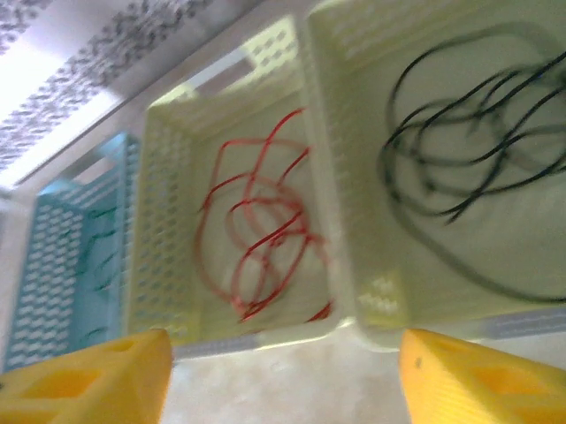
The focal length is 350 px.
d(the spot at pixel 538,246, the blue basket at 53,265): 555 mm
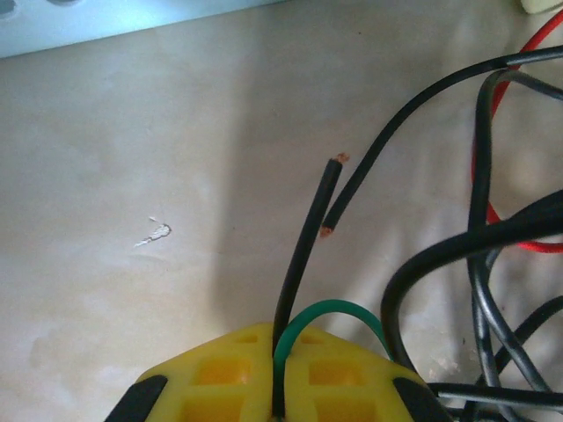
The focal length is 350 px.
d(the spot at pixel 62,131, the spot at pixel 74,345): 57 mm
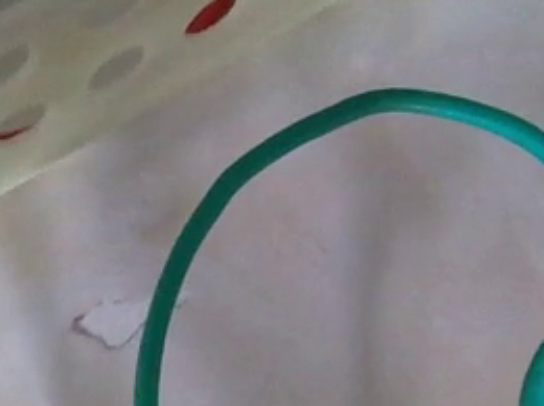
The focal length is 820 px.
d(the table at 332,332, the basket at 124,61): 49 mm
